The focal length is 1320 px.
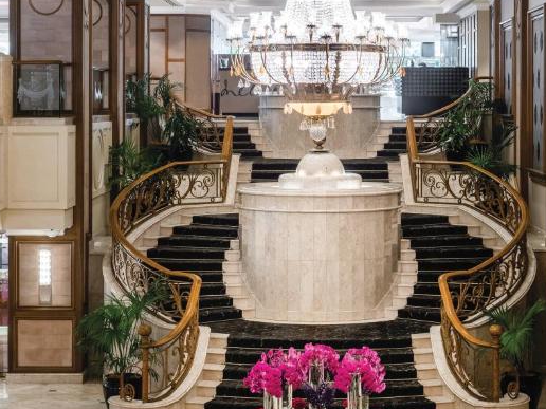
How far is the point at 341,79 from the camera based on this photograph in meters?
12.0

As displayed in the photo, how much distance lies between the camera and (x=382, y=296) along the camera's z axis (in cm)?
1511

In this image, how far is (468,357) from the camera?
1402 cm

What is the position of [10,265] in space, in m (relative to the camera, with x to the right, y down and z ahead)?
(-3.19, 0.75, 16.07)

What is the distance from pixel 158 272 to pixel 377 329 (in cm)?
250

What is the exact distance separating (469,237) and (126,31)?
715cm

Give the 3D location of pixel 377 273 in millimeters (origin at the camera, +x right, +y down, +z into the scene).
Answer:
(1192, 787, 15002)

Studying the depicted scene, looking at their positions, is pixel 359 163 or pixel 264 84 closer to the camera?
pixel 264 84

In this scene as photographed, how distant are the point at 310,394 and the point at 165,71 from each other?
58.6ft

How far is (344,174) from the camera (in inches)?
614

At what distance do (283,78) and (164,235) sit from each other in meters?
5.63

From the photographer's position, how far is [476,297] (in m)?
14.7

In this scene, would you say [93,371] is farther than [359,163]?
No

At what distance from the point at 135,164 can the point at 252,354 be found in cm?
448

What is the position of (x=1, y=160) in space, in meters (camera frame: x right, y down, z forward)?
(-2.82, -0.46, 13.80)

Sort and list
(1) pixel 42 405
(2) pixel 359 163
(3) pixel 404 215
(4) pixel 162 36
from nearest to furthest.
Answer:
1. (1) pixel 42 405
2. (3) pixel 404 215
3. (2) pixel 359 163
4. (4) pixel 162 36

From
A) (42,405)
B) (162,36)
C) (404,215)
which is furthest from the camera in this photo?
(162,36)

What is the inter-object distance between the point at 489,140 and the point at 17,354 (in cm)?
833

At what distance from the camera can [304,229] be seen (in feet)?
48.4

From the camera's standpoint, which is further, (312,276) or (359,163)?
(359,163)

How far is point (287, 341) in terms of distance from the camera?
1376 centimetres

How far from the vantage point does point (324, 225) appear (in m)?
14.7

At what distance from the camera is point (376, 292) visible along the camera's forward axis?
49.2ft
